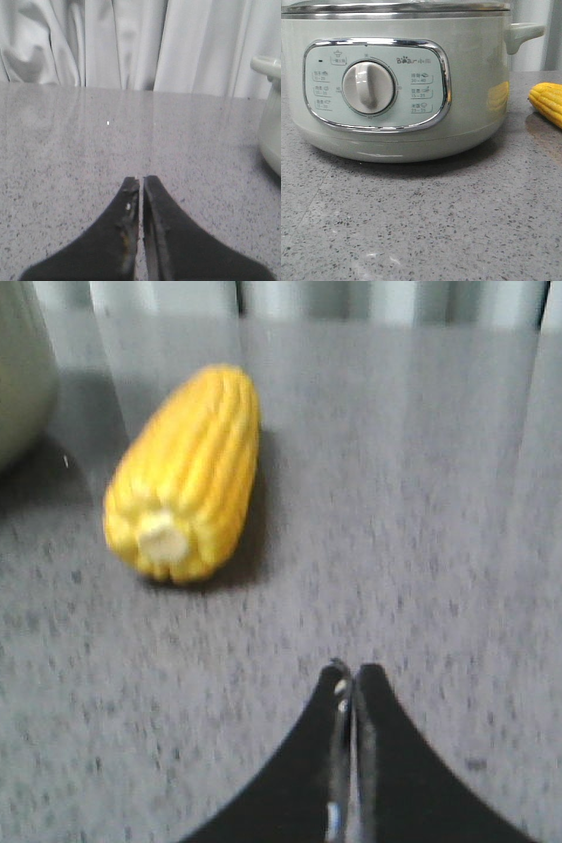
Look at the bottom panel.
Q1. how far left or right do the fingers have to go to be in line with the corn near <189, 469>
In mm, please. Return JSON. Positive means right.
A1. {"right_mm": -60}

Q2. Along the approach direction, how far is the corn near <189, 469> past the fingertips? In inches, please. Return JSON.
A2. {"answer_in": 4.5}

